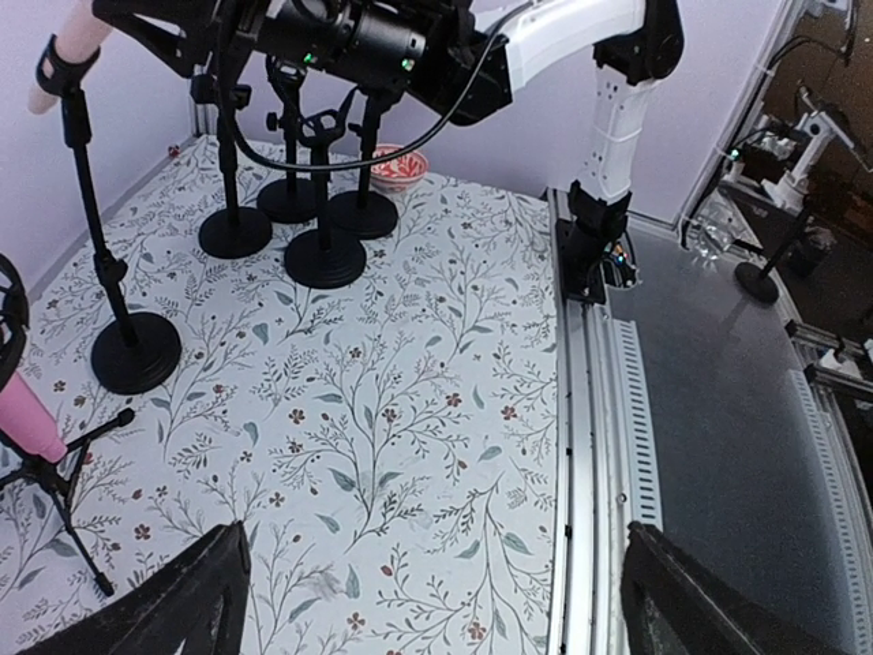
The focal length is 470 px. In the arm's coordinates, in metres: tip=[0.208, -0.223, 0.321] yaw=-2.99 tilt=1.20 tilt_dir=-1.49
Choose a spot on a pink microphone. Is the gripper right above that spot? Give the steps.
Pink microphone: at (83, 33)
Spot straight below the gripper: (368, 639)
Offset right in the image ≈ -0.235 m
Offset up in the image ≈ 0.244 m
Image right, in the arm's axes = (cos(yaw), sin(yaw)) = (cos(-2.99), sin(-2.99)) = (-0.989, -0.151)
Image up, in the arm's axes = (-sin(yaw), cos(yaw)) = (0.151, -0.989)
Move = offset right × image right + offset up × image up = -0.235 × (-0.989, -0.151) + 0.244 × (0.151, -0.989) = (0.269, -0.206) m
New position = tip + move = (0.208, -0.223) + (0.269, -0.206) = (0.477, -0.429) m
Length of the move = √(0.269² + (-0.206)²) = 0.339 m
Lined up (within 0.02 m)? 0.339 ≥ 0.02, so no
